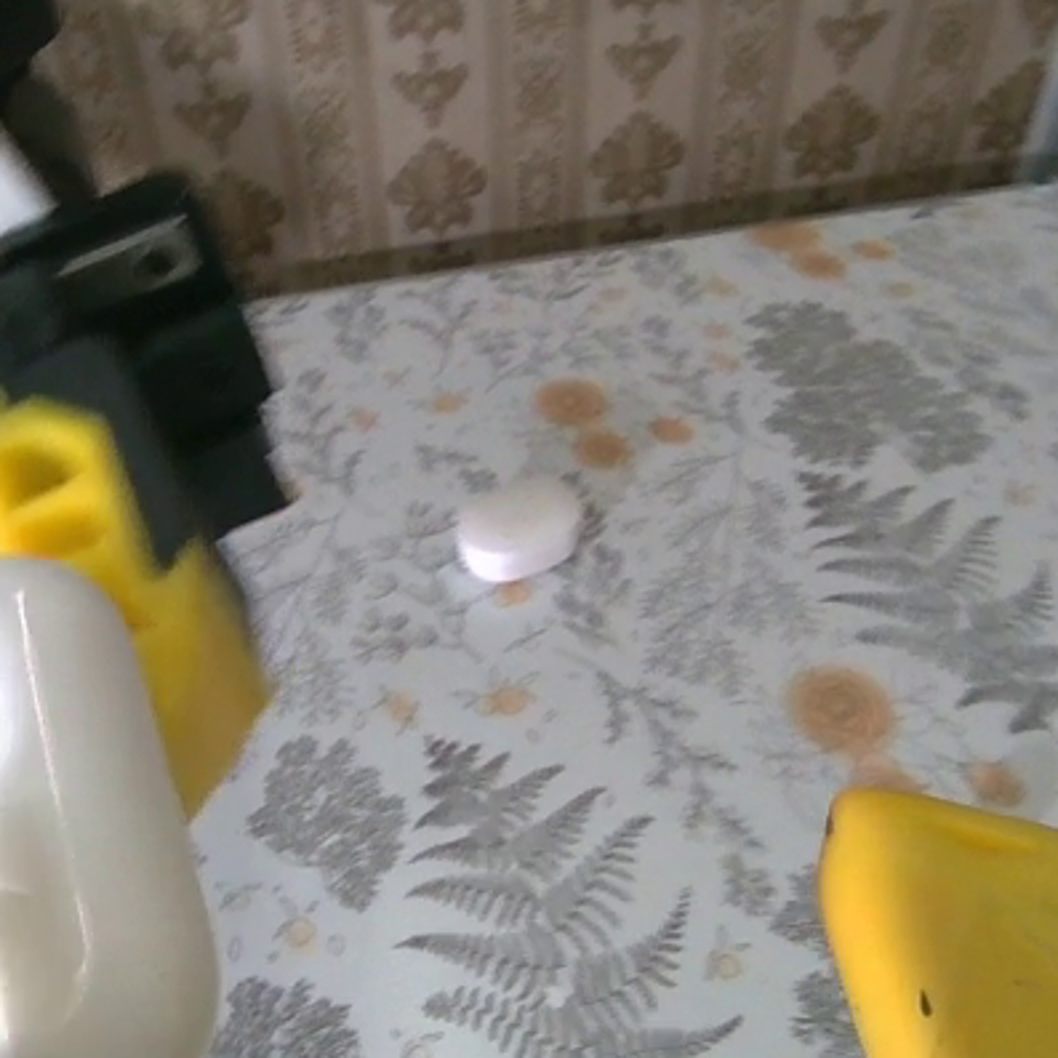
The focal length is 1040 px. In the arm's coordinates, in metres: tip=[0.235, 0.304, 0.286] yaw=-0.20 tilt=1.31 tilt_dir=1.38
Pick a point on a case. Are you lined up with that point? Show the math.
Case: pixel (62, 840)
Going straight down, the gripper lands: below the picture
Gap right in the picture ≈ -0.033 m
Gap up in the picture ≈ 0.005 m
Picture right, in the arm's axes = (cos(yaw), sin(yaw)) = (cos(-0.20), sin(-0.20)) = (0.980, -0.199)
Picture up, in the arm's axes = (-sin(yaw), cos(yaw)) = (0.199, 0.980)
Move = gap right × picture right + gap up × picture up = -0.033 × (0.980, -0.199) + 0.005 × (0.199, 0.980) = (-0.031, 0.011) m
New position = tip + move = (0.235, 0.304) + (-0.031, 0.011) = (0.204, 0.315) m
Distance to move = √((-0.031)² + 0.011²) = 0.033 m
Lined up (within 0.02 m)? 0.033 ≥ 0.02, so no
